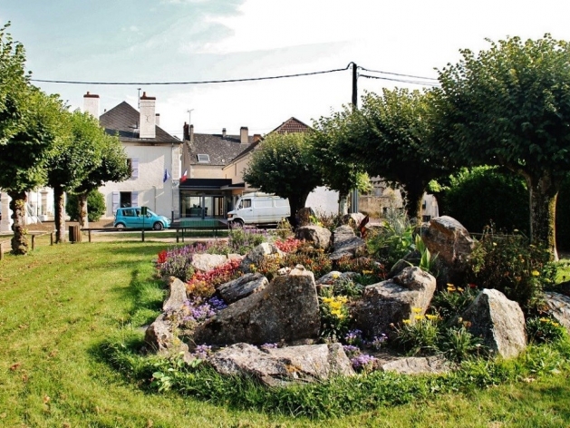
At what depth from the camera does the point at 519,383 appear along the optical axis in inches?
166

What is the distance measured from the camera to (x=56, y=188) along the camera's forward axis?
19.2m

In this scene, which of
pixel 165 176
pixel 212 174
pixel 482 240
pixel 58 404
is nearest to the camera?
pixel 58 404

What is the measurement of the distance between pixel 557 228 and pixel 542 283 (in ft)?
38.0

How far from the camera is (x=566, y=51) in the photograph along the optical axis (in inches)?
347

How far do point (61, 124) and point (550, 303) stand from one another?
14.5m

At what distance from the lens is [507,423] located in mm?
3531

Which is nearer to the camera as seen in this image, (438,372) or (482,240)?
(438,372)

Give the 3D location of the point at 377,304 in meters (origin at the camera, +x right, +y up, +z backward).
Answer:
(1.11, -1.09, -5.39)

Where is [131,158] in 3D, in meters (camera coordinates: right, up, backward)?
(-13.31, 4.84, -38.47)

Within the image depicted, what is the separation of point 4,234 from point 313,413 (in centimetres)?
2682

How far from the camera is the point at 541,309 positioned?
5.52 m

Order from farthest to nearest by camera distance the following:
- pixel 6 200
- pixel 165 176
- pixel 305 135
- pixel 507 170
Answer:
pixel 165 176 > pixel 6 200 > pixel 305 135 > pixel 507 170

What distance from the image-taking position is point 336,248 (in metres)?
8.98

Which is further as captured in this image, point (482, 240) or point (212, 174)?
point (212, 174)

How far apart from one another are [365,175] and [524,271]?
1318 cm

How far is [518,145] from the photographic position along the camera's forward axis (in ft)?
28.5

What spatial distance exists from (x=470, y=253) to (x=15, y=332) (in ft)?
20.8

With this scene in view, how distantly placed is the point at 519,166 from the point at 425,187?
4.44 meters

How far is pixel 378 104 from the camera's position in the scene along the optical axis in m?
14.3

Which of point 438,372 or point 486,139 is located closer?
point 438,372

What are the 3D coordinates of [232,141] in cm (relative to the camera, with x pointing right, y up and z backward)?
(-667, 924, -5632)

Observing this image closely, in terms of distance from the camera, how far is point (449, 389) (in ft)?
13.4
